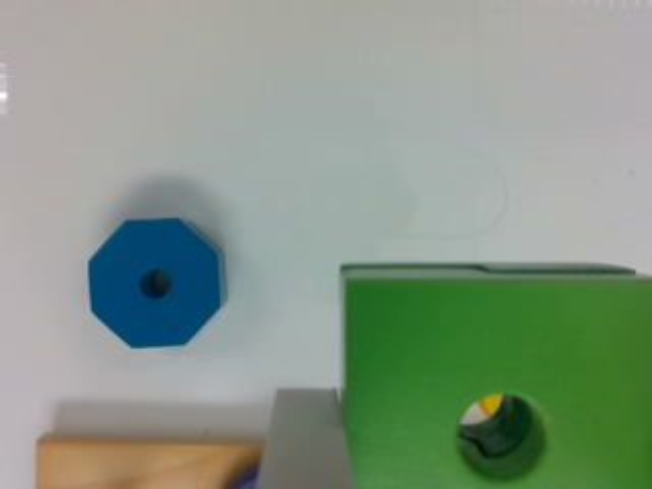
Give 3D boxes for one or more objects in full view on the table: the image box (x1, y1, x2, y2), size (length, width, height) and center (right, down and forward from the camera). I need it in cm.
blue octagonal block: [90, 218, 226, 348], [6.9, 6.8, 2.7], [-9.3, 2.0, 35.4] cm

